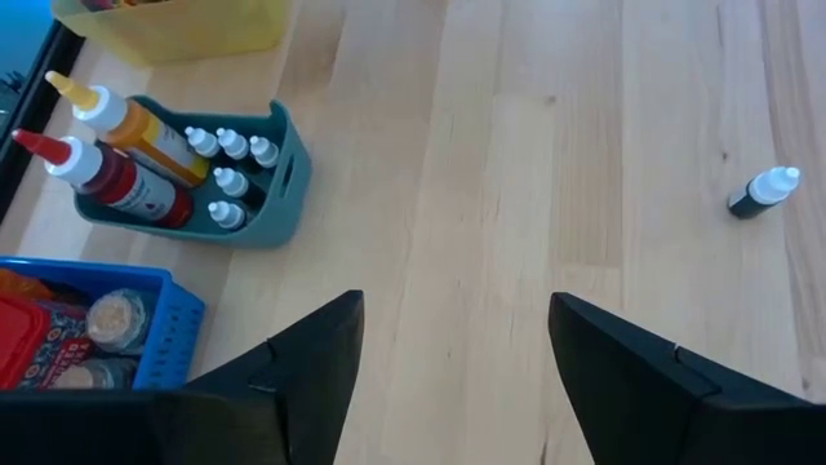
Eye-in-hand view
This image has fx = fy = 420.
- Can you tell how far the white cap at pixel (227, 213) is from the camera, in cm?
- 28.8 cm
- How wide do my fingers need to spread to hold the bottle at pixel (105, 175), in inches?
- 1.3 in
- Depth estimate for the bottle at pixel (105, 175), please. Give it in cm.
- 26.8 cm
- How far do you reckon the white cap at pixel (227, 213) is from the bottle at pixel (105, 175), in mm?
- 78 mm
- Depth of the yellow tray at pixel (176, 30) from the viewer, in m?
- 0.358 m
